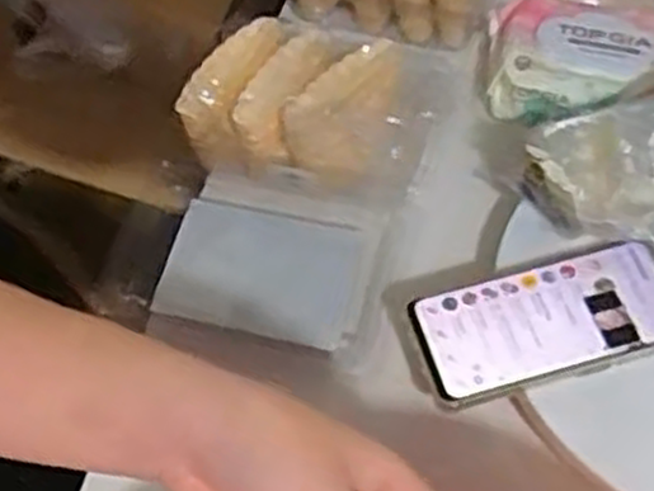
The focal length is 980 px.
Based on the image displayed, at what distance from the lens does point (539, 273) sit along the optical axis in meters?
0.63

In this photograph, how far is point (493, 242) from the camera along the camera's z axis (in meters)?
0.68

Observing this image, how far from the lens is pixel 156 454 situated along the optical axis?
14.64 inches

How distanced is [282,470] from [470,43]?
1.814 ft

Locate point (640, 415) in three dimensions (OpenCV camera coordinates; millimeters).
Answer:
(186, 100, 589)

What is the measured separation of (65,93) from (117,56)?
70 millimetres

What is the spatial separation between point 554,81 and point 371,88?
141 millimetres

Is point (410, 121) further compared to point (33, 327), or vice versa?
point (410, 121)

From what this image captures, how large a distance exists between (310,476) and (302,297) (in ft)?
1.10

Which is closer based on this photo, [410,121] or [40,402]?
[40,402]

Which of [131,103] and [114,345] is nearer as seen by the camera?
[114,345]

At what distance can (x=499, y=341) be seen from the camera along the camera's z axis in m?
0.61

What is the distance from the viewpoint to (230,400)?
14.27 inches

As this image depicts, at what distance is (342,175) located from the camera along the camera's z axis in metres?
0.70

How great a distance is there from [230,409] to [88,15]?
2.542ft

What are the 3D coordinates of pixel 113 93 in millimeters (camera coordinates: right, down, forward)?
(-218, -156, 988)

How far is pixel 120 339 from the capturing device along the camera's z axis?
1.243 feet

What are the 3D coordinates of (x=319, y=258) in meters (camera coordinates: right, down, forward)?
(-0.006, 0.008, 0.683)

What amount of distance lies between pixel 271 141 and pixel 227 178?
0.160 ft

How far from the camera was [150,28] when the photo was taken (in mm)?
1065

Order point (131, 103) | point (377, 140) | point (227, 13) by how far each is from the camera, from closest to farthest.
point (377, 140) → point (131, 103) → point (227, 13)

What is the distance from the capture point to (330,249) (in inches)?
26.84

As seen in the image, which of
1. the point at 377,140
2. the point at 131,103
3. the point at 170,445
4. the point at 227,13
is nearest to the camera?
the point at 170,445
